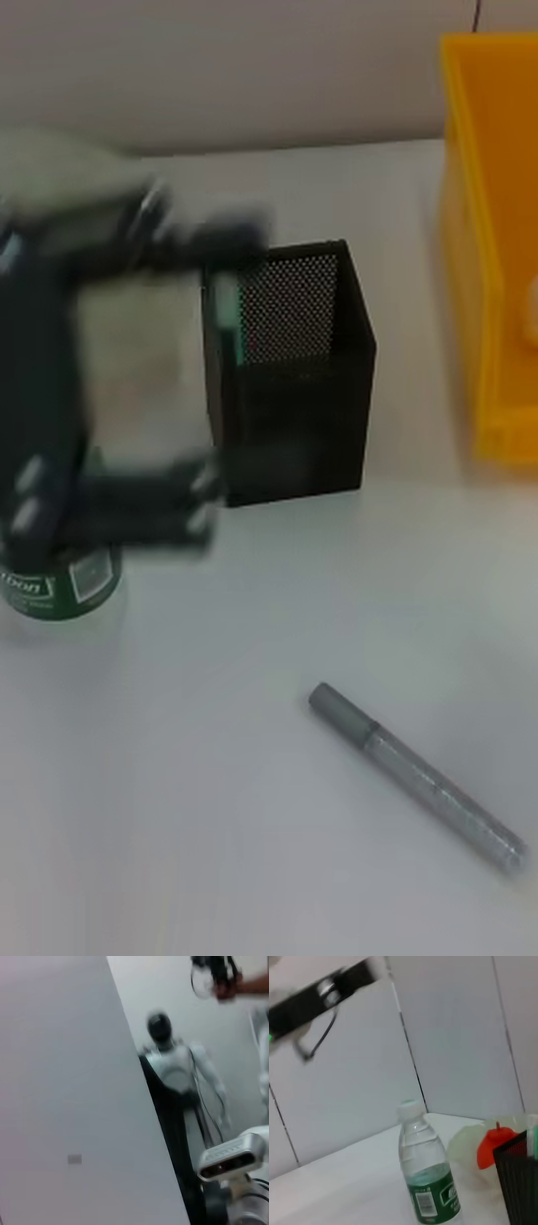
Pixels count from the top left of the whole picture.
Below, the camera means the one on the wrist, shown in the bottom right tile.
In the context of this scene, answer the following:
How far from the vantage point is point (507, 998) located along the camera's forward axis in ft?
2.135

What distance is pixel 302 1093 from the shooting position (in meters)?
0.903

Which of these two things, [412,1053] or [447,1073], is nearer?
[447,1073]

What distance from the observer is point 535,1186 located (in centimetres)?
33.7

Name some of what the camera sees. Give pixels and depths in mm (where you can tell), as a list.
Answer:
- orange [494, 1144]
- pale fruit plate [466, 1141]: 608 mm

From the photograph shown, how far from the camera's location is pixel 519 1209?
1.219 feet

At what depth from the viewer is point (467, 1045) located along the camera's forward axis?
0.800 metres

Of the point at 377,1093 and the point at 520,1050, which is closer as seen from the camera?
the point at 520,1050

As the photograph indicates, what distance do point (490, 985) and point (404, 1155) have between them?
428 mm

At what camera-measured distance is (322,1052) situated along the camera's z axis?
91.8 centimetres

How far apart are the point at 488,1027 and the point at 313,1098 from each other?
1.599ft

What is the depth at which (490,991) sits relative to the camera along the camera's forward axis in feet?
2.238

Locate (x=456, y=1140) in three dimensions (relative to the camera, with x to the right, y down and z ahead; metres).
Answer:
(0.095, 0.090, 0.607)

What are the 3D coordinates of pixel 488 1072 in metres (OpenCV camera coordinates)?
(0.194, -0.042, 0.766)

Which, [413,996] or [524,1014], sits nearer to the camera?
[524,1014]

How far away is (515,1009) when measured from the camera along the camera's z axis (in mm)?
641

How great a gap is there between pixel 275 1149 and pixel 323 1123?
0.133 metres

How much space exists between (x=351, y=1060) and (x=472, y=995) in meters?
0.388
